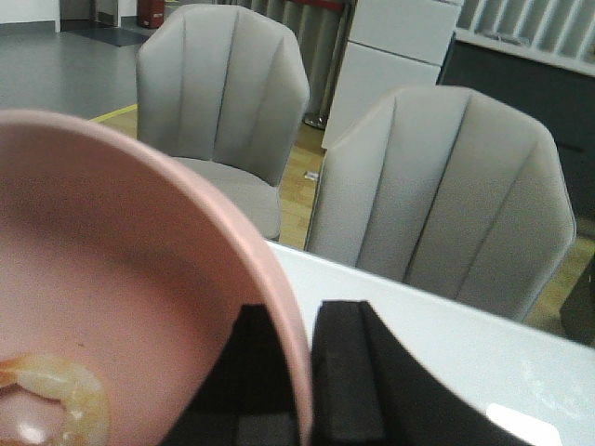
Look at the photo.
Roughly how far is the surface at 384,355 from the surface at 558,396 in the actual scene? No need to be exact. approximately 474 mm
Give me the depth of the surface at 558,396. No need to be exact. approximately 462 mm
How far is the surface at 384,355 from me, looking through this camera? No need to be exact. approximately 88 mm
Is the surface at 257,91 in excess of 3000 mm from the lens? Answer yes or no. no
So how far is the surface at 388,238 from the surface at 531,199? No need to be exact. approximately 295 mm
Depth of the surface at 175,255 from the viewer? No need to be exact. approximately 138 mm
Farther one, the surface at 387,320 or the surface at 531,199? the surface at 531,199
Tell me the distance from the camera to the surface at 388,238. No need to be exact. approximately 1027 mm
